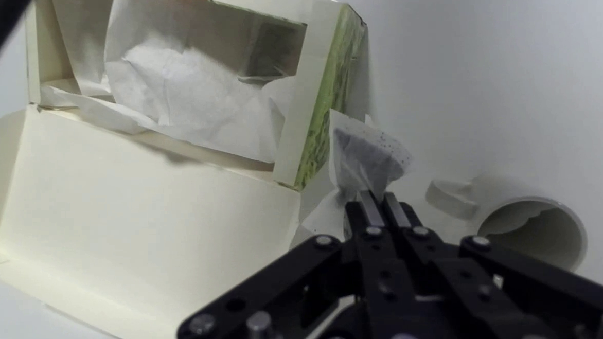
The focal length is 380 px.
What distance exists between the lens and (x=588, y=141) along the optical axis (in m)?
0.319

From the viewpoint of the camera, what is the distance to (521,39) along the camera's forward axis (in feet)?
1.027

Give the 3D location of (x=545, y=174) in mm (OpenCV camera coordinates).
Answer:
(223, 5, 337)

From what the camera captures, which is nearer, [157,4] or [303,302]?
[303,302]

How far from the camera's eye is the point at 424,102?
0.350 meters

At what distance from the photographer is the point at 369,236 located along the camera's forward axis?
125 millimetres

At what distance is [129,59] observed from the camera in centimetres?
32.3

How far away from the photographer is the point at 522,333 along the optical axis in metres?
0.075

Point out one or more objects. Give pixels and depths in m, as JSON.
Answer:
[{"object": "pale tea bag", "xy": [369, 155], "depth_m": 0.163}, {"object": "mug", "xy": [508, 193], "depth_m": 0.266}]

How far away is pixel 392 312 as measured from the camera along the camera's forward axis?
84mm

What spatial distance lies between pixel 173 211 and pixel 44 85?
153 mm

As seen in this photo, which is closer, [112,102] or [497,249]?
[497,249]

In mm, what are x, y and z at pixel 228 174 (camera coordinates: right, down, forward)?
(-55, 4, 284)

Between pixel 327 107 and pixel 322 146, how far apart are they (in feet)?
0.115

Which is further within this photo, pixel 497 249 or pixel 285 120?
pixel 285 120

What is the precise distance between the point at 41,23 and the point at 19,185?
5.52 inches

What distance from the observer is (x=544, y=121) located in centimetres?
32.5

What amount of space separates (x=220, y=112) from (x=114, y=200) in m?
0.112
